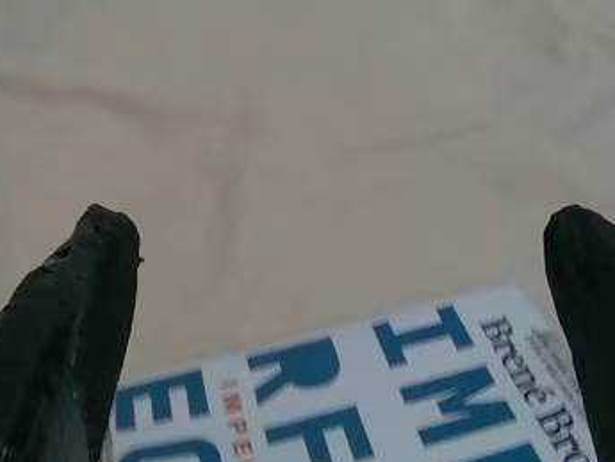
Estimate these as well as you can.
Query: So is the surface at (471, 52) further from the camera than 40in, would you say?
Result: Nope.
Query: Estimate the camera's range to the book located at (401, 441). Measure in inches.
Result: 11.7in.
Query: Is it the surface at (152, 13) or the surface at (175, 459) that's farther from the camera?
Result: The surface at (152, 13).
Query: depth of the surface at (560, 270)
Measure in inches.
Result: 4.2in.
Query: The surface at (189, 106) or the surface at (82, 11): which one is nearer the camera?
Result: The surface at (189, 106).
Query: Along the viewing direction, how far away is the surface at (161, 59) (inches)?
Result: 18.3in.
